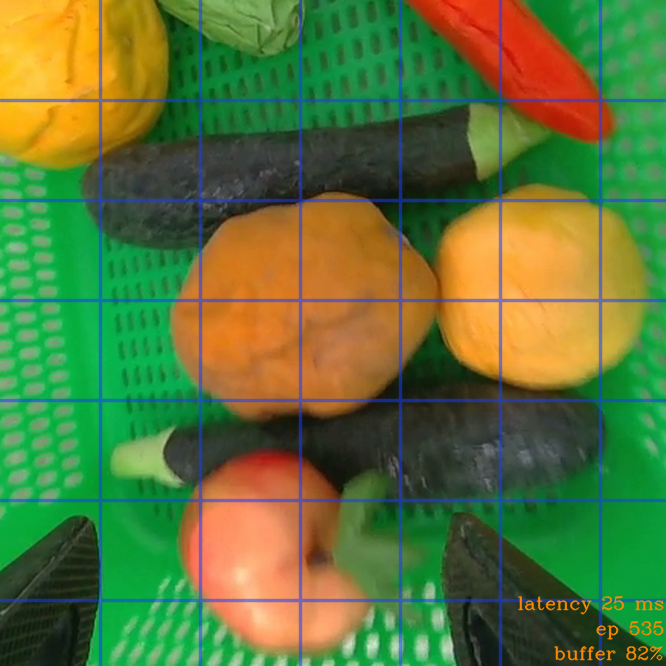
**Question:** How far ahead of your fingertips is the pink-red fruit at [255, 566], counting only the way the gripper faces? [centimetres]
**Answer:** 4.2 cm.

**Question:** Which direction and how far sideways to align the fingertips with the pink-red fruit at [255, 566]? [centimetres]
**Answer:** 0.3 cm left.

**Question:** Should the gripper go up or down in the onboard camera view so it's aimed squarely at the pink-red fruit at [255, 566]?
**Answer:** Down.

